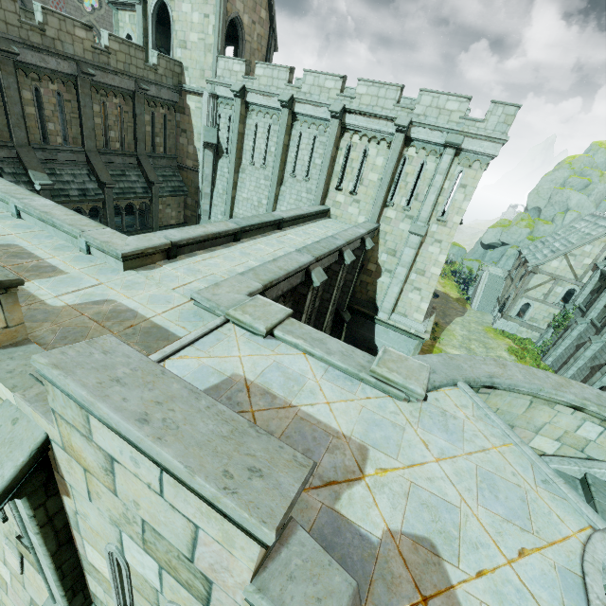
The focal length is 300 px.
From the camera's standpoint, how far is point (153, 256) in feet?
27.7

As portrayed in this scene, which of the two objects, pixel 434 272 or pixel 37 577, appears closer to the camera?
pixel 37 577

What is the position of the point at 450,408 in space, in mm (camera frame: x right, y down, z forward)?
(2635, 1889, 5422)

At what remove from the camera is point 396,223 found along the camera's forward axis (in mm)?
17375

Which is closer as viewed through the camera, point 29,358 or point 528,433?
point 29,358

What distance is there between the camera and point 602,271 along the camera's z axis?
27.0 m

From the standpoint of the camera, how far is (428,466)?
4270 mm

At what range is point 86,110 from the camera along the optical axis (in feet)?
53.1

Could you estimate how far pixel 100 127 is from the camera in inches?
682

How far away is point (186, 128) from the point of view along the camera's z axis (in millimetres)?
21359

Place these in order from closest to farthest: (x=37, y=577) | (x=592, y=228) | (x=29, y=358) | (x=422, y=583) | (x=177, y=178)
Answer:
(x=422, y=583)
(x=29, y=358)
(x=37, y=577)
(x=177, y=178)
(x=592, y=228)

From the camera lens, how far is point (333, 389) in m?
5.20

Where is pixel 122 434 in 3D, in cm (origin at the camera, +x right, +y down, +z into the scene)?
(-132, 96, 222)

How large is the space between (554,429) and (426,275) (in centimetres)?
1152

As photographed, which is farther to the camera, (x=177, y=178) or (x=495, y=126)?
(x=177, y=178)

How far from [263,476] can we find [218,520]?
0.41 meters

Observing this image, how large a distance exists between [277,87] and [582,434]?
20344 mm

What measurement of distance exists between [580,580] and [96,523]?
549 centimetres

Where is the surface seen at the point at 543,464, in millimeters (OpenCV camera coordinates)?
(3685, 2468, 4633)

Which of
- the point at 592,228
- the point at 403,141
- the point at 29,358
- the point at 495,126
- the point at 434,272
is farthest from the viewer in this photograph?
the point at 592,228

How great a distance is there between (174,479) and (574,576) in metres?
4.57

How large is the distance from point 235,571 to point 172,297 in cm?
602

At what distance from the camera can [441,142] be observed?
14.9 meters
